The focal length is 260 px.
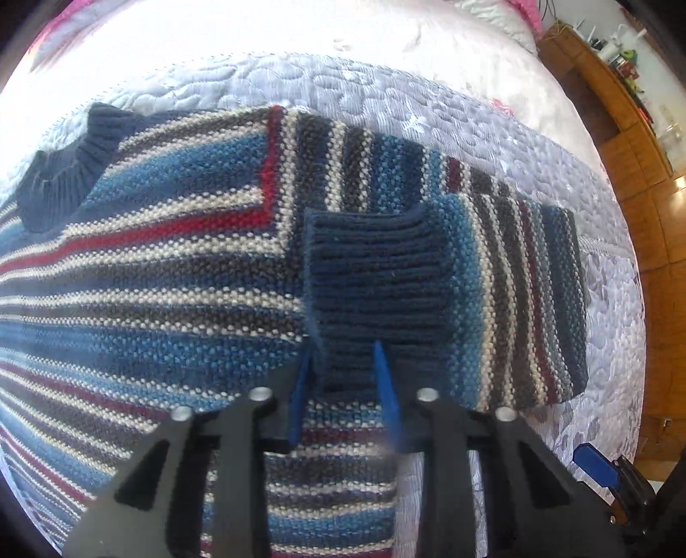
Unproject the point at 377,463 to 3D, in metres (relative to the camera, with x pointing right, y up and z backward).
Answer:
(0.018, -0.095, -0.114)

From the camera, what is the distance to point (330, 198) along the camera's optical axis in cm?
13.0

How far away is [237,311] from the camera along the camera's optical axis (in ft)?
0.381

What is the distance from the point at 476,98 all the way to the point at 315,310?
28.3 centimetres

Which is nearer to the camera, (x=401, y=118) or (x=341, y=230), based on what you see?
(x=341, y=230)

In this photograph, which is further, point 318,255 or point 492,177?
point 492,177

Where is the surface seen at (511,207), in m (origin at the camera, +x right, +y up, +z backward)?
(0.112, 0.050, -0.146)

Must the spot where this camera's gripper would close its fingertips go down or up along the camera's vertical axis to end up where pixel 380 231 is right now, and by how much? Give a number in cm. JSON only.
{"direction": "up", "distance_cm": 6.0}

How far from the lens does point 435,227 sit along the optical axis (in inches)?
5.26

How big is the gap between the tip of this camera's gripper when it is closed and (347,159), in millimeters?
103

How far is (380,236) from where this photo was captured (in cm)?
12.9

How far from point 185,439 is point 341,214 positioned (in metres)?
0.115

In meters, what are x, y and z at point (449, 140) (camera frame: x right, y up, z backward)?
(0.078, 0.106, -0.166)

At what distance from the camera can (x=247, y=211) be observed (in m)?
0.122

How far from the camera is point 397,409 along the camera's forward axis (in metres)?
0.075

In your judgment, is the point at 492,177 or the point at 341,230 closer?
the point at 341,230

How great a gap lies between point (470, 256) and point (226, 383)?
0.141m

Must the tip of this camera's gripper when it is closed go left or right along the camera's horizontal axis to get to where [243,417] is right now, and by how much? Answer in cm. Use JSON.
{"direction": "left", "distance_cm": 3.0}

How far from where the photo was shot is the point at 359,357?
0.121 m

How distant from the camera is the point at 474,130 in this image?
187 millimetres

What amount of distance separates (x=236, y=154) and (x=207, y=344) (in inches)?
3.91

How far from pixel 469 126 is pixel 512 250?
0.127 metres

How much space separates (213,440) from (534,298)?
18.7 centimetres

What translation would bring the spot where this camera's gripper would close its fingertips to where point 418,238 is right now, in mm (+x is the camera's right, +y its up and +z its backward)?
(39, 58, -1)

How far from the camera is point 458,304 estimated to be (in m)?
0.130
